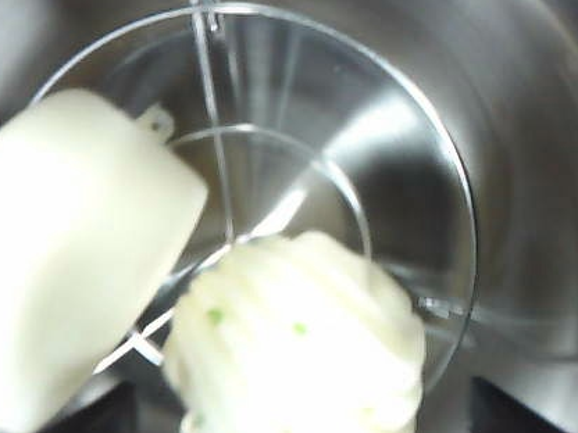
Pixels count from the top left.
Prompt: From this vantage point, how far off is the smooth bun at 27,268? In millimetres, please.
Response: 102 mm

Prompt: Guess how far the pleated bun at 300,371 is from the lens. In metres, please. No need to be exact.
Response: 0.11 m

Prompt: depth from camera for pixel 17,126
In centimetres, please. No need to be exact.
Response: 11 cm

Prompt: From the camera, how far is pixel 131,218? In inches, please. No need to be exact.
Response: 4 in

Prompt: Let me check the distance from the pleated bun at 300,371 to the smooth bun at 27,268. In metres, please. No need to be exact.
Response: 0.05 m

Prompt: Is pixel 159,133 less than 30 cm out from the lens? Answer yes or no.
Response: yes

